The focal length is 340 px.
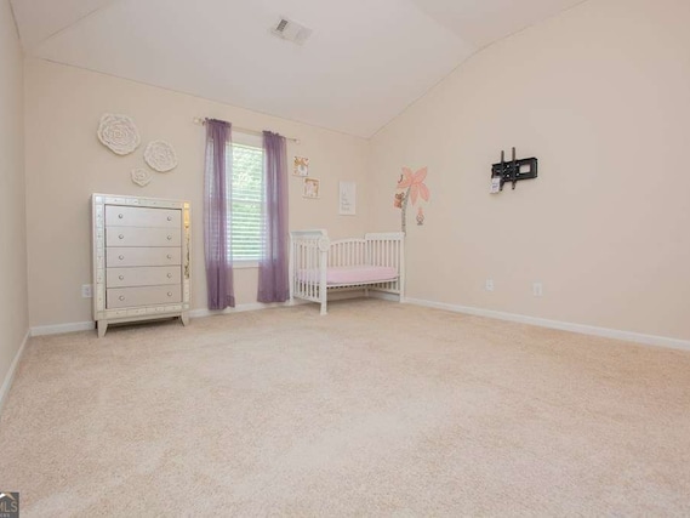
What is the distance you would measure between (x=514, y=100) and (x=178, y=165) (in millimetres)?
3203

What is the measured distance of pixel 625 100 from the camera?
8.64 feet

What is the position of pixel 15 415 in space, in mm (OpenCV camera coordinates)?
(-1352, 641, 1349)

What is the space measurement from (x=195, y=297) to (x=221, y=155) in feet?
4.70

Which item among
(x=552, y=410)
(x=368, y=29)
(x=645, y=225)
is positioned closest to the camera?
(x=552, y=410)

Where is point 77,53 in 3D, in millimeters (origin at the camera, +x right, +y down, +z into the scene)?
(-2113, -1614, 2617)

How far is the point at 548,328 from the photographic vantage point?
3000 millimetres

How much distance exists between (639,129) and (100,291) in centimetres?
412

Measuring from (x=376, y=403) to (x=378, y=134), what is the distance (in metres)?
3.88

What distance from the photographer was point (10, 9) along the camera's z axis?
2.06m

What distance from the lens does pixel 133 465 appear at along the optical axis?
3.48 ft

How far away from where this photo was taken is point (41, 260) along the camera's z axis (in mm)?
2602

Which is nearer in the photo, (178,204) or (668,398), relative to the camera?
(668,398)

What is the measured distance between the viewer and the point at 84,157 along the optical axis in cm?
276

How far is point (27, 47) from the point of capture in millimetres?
2475

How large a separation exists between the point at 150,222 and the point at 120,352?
1046 mm

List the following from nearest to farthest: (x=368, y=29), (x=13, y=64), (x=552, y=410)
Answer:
(x=552, y=410) → (x=13, y=64) → (x=368, y=29)

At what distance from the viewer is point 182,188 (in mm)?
3252

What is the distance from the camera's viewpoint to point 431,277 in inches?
157

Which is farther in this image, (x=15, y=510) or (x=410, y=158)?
(x=410, y=158)

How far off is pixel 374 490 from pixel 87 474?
86 centimetres

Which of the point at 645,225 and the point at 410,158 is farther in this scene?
the point at 410,158

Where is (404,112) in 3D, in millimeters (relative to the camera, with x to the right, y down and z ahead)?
(725, -1813, 4292)
